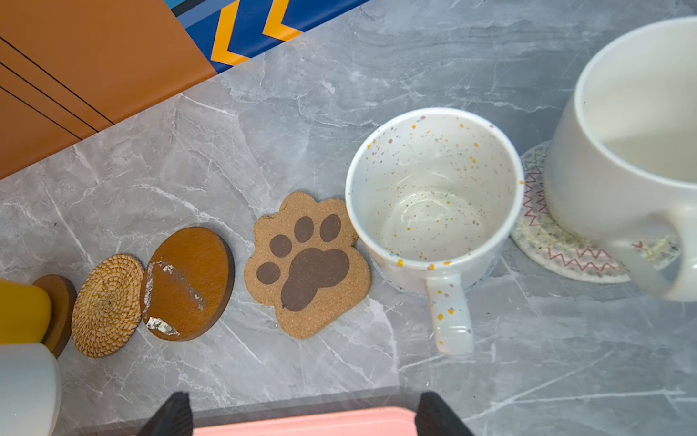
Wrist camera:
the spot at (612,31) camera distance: 0.300 meters
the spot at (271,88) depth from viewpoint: 0.387 meters
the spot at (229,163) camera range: 0.361 meters
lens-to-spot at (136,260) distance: 0.337 meters
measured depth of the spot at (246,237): 0.318 meters
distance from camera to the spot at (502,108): 0.300 meters
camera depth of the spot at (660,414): 0.205 meters
